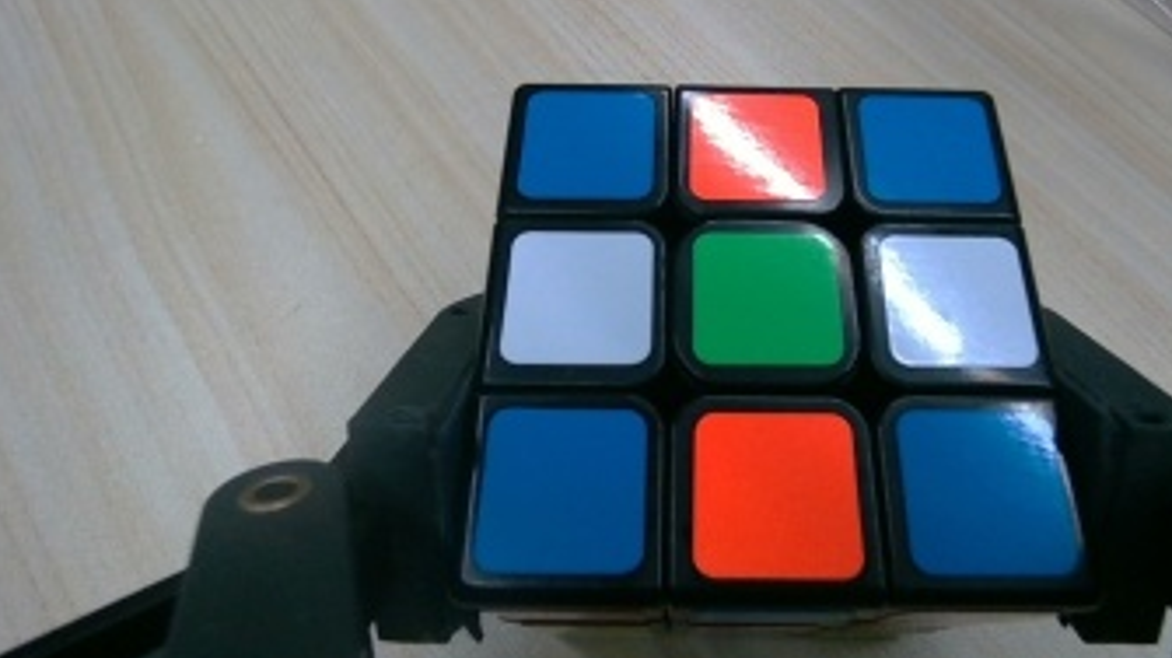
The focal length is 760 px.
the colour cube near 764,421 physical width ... 0.057 m
